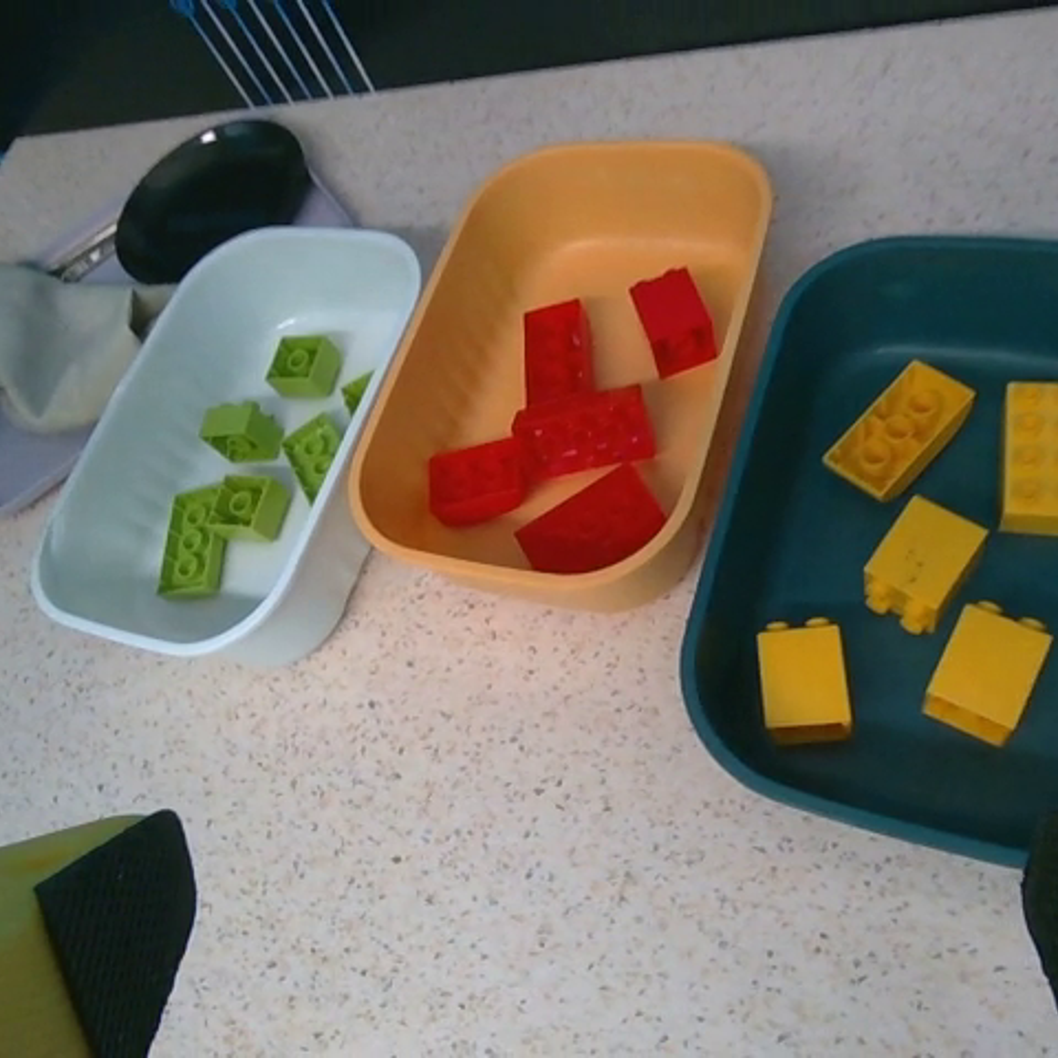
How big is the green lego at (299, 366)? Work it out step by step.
Physical size ≈ 3.9 cm
Edge pixels: (272, 366), (338, 366)
Size in pixels = 338 − 272 = 66 px
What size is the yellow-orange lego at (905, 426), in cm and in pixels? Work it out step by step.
Physical size ≈ 6.2 cm
Edge pixels: (854, 482), (951, 379)
Size in pixels = √((951 − 854)² + (482 − 379)²) = 141 px
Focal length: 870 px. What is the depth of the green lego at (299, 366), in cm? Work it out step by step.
Depth = focal length × physical size ÷ size in pixels = 870 × 3.9 ÷ 66 = 51.4 cm
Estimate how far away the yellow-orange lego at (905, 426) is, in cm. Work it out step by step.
Depth = focal length × physical size ÷ size in pixels = 870 × 6.2 ÷ 141 = 38.3 cm
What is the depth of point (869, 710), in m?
0.349
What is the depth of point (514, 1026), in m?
0.339
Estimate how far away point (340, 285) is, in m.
0.505
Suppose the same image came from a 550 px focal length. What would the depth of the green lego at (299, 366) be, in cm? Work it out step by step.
Depth = focal length × physical size ÷ size in pixels = 550 × 3.9 ÷ 66 = 32.5 cm
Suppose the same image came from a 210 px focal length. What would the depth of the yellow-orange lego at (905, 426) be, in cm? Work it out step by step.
Depth = focal length × physical size ÷ size in pixels = 210 × 6.2 ÷ 141 = 9.2 cm
